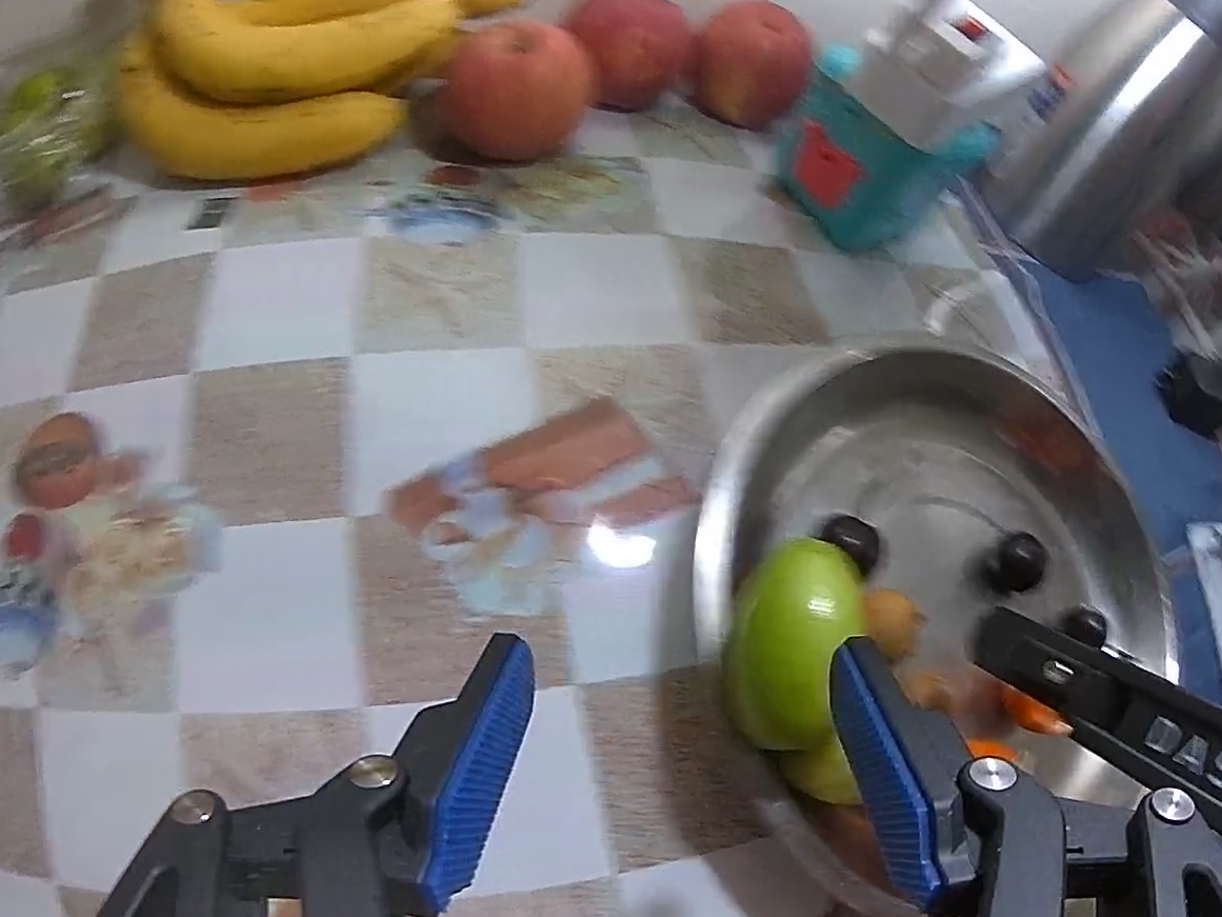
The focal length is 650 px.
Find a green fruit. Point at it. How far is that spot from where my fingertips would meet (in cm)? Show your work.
Where the fingertips would meet: at (674, 644), depth ≈ 13.1 cm
Green fruit: at (801, 601), depth ≈ 15.5 cm
Forward = object depth − fingertip depth = 15.5 − 13.1 = 2.4 cm
Right of the fingertips ≈ 3.1 cm
Down from the fingertips ≈ -0.4 cm
Total distance = √(forward² + right² + down²) = √(2.4² + 3.1² + (-0.4)²) = 3.9 cm
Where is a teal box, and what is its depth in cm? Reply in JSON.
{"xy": [842, 164], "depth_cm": 28.0}
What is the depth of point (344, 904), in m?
0.051
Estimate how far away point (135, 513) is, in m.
0.167
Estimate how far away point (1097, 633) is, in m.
0.224
